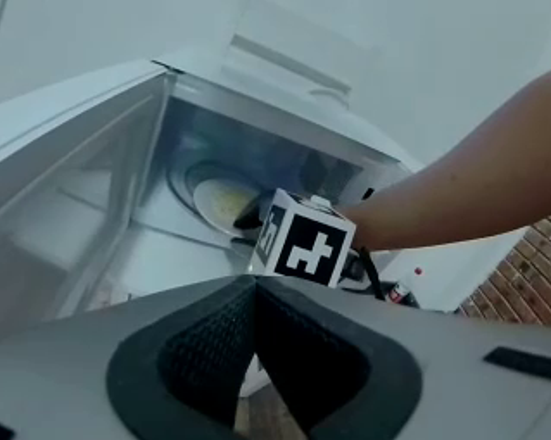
how far is it the spot at column 213, row 202 to pixel column 247, row 45 Approx. 14 in
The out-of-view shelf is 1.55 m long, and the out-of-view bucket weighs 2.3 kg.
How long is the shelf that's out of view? The shelf is 1.55 m long.
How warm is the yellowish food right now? Can't tell from a photo
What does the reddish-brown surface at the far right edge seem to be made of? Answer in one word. Brick
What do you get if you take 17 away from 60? It's 43
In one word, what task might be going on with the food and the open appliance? Microwaving
Compare the depth of pixel column 247, row 45 and pixel column 360, row 140. Which is farther? Pixel column 247, row 45
